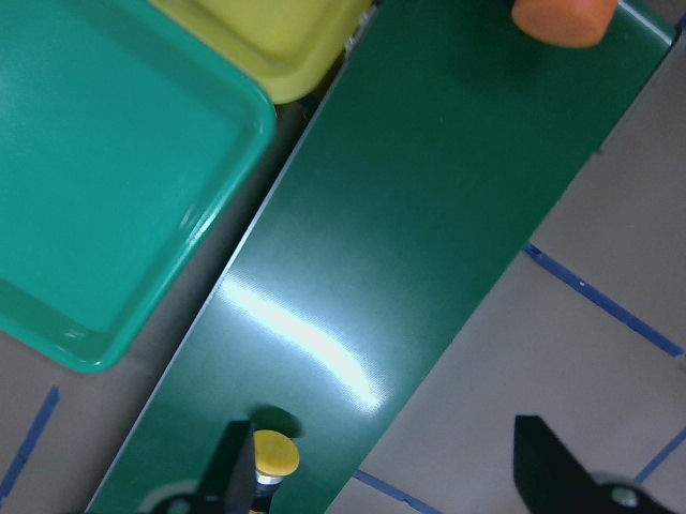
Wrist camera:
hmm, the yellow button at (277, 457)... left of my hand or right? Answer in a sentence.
From the hand's current position, the yellow button at (277, 457) is to the left.
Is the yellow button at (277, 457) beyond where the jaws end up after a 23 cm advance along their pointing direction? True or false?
False.
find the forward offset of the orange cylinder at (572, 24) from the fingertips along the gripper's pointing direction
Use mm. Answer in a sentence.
In the pointing direction, the distance still to close between the jaws and the orange cylinder at (572, 24) is 79 mm.
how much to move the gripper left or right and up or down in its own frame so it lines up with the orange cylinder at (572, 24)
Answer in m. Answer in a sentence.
The sideways and vertical offset from the gripper's axis to the orange cylinder at (572, 24) is 0.089 m to the right and 0.154 m up.
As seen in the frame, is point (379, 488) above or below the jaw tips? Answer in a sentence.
Point (379, 488) appears below the jaw tips in the frame.
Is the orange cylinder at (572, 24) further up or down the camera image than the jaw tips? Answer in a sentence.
In the camera image, the orange cylinder at (572, 24) appears further up.
